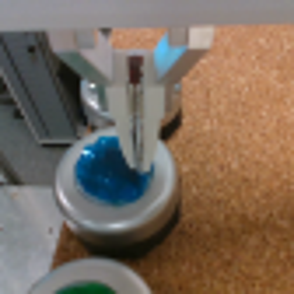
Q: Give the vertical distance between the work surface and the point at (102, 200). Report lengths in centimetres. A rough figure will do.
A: 4 centimetres
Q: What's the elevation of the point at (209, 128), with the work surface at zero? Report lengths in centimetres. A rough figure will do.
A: 0 centimetres
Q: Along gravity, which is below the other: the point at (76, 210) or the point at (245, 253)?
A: the point at (245, 253)
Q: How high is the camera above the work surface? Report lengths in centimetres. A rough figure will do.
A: 20 centimetres
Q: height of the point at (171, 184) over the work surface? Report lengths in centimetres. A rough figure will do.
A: 3 centimetres
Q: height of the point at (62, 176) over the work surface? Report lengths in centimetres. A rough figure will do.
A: 4 centimetres
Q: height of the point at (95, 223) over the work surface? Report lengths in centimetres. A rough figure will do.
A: 4 centimetres
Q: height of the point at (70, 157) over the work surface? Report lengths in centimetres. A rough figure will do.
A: 4 centimetres
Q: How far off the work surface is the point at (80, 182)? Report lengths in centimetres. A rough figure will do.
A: 4 centimetres
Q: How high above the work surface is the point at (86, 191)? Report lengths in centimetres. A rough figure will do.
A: 4 centimetres
